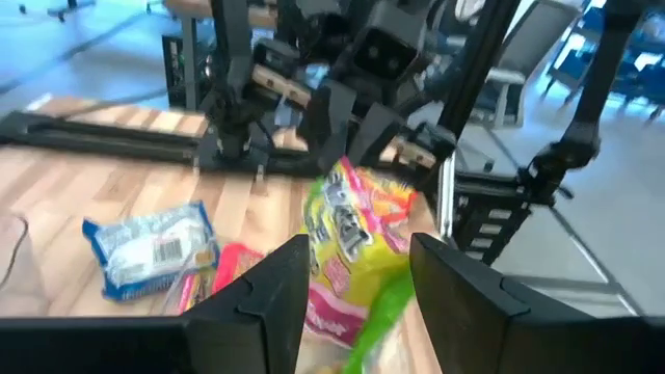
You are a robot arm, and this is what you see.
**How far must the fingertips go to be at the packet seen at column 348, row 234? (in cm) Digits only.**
2.7

